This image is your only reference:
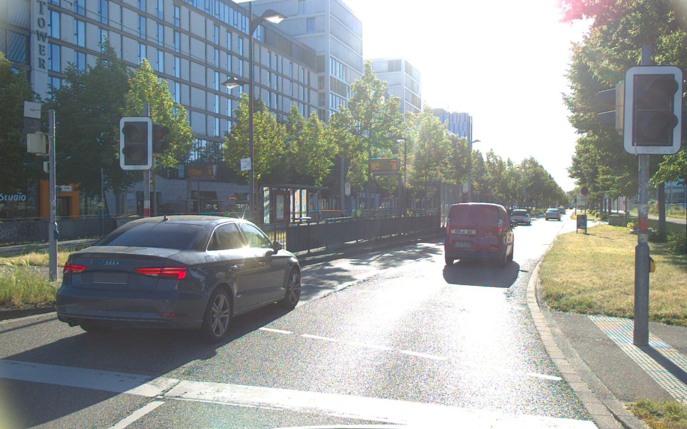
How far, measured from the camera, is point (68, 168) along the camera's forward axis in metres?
40.3

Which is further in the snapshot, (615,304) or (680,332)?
(615,304)

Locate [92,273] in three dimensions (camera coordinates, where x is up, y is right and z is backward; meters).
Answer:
(-0.57, -2.44, -5.51)

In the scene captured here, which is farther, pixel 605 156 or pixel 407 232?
pixel 605 156

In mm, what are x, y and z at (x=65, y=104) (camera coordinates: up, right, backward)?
(7138, -19866, -40476)

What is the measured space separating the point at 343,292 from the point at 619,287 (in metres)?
5.28

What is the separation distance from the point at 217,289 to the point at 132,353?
111 cm

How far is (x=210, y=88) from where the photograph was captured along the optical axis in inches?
2974

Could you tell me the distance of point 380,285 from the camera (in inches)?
474

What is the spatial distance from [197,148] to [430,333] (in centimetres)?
2766

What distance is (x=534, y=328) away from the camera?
789 cm

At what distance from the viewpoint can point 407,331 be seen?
7.53 m

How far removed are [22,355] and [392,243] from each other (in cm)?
1843

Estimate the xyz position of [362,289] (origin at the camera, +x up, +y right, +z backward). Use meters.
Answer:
(-1.48, 0.26, -11.43)

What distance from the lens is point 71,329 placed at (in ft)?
18.2

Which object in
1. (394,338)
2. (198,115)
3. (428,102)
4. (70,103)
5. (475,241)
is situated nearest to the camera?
(394,338)

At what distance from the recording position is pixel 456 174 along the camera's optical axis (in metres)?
41.9

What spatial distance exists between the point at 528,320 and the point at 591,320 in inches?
36.2

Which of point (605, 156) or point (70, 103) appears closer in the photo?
point (605, 156)

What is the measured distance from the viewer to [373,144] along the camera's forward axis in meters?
24.9

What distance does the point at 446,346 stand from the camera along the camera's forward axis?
6701mm

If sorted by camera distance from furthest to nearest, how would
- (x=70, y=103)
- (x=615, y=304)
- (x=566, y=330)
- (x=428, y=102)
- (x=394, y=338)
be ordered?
(x=70, y=103) > (x=428, y=102) > (x=615, y=304) > (x=566, y=330) > (x=394, y=338)

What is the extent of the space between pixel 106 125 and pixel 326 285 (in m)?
31.9
